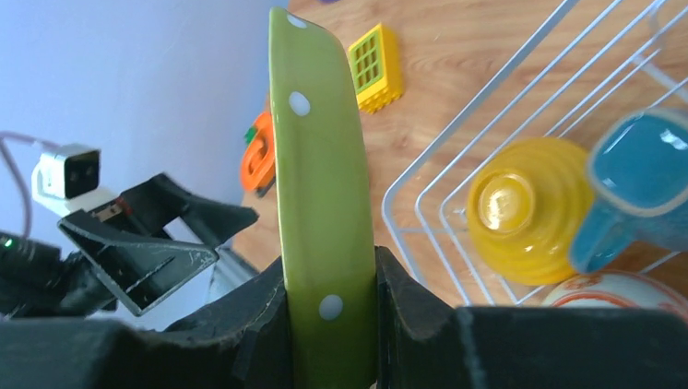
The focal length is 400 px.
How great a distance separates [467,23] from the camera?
45.1 centimetres

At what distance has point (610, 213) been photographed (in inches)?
8.20

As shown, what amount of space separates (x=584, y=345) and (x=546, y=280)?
1.025 ft

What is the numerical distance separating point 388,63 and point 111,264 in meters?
0.379

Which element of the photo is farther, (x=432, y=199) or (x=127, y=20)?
(x=127, y=20)

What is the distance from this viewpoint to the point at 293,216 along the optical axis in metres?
0.097

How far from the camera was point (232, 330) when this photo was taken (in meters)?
0.067

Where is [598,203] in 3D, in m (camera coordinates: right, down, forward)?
(0.141, 0.005, 0.213)

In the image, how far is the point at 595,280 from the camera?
263 millimetres

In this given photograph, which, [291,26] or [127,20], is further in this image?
[127,20]

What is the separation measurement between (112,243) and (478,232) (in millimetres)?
296

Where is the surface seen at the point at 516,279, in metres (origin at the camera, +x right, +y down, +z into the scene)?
(0.143, 0.071, 0.321)

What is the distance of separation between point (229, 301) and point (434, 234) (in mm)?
376

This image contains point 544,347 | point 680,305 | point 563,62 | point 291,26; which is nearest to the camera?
point 544,347

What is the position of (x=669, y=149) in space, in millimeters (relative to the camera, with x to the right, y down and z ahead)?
(155, -21, 181)

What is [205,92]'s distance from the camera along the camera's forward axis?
783 millimetres

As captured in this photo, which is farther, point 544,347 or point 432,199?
point 432,199

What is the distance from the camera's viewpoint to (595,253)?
23.9 cm

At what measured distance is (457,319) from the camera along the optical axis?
3.4 cm

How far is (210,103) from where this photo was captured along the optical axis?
0.793m

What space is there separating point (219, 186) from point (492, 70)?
607 mm

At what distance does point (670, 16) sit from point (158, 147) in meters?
0.760

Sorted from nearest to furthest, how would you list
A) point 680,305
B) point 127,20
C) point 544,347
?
1. point 544,347
2. point 680,305
3. point 127,20
